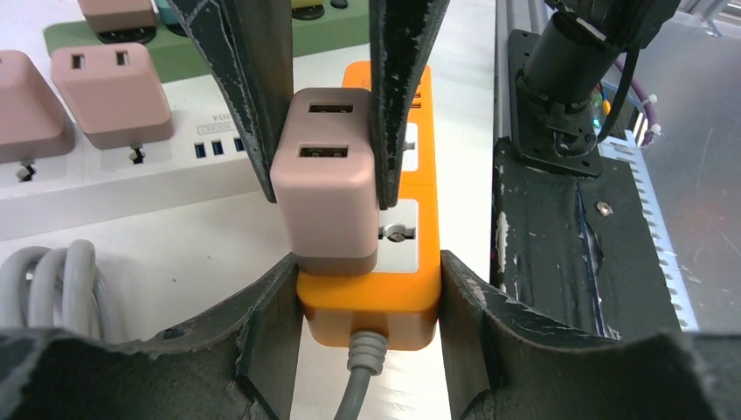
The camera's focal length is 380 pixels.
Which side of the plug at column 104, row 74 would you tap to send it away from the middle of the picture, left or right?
right
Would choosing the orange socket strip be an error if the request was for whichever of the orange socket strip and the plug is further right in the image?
no
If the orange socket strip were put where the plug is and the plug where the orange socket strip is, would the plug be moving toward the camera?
yes
